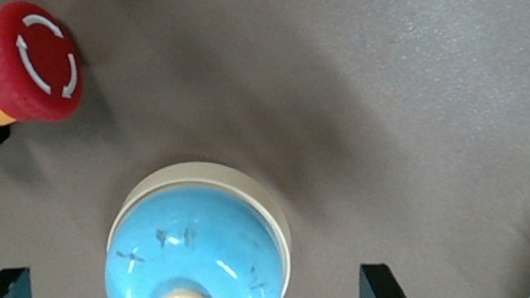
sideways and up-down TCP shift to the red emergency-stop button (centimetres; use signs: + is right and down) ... -4.8, -6.5
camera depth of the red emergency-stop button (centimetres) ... 15.8
